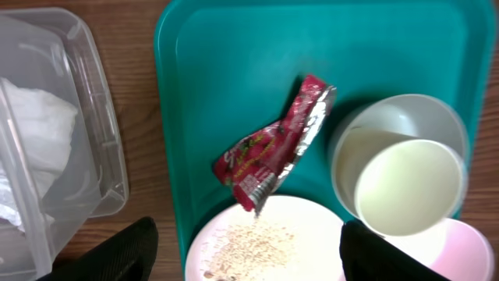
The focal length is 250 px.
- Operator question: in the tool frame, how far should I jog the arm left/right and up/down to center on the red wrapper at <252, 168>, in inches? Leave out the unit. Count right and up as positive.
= [0.1, -2.2]
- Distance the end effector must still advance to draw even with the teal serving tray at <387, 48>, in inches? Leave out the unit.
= 7.2
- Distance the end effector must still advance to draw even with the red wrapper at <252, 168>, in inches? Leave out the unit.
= 5.2
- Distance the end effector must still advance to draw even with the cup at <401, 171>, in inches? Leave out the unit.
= 3.3
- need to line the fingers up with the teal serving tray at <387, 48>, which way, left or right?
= right
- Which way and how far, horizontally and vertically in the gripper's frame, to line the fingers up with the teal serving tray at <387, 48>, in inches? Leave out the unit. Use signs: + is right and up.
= [5.1, 1.8]
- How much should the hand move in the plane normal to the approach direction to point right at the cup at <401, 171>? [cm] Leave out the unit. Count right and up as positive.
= [10.9, -2.7]
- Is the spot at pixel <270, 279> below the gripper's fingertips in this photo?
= yes
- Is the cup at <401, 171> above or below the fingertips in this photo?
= above
